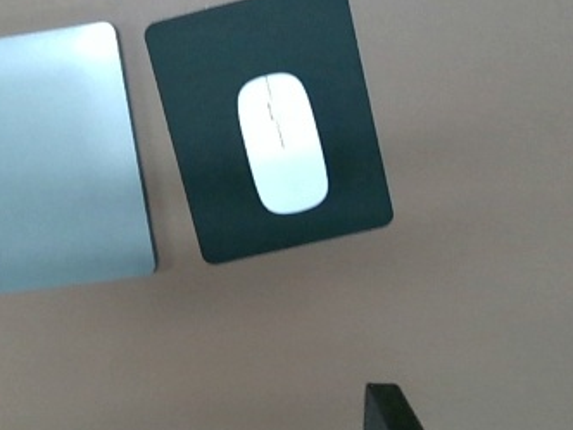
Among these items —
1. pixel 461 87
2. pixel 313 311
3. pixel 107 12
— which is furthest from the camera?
pixel 313 311

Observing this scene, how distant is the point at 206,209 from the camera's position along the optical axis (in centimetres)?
55.7

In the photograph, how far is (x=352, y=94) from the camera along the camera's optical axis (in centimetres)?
53.8

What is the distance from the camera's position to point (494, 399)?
620mm

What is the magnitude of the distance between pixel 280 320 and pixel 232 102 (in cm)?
19.1

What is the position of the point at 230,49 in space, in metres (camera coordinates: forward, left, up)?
(0.522, 0.045, 0.132)

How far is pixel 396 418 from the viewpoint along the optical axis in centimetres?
13.7

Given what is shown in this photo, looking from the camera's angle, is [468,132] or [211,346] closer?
[468,132]

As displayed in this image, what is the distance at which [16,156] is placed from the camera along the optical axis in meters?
0.524

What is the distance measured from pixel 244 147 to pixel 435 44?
0.172 metres

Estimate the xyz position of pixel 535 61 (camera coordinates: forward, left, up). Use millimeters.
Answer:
(541, -195, 122)

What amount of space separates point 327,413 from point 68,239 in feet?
0.894

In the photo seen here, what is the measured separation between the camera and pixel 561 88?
1.800 feet

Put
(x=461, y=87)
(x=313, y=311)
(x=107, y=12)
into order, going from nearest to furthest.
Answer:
(x=107, y=12)
(x=461, y=87)
(x=313, y=311)

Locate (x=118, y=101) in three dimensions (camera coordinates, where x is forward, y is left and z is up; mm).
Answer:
(517, 134, 91)

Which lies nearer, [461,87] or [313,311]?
[461,87]

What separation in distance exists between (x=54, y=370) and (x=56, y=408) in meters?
0.037

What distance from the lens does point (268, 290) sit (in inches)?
22.85

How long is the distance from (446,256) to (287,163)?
0.155m

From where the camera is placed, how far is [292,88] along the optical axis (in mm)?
532

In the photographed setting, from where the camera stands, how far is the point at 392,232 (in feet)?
1.879

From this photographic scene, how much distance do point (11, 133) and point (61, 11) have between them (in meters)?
0.107

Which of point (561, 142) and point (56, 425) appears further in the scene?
point (56, 425)
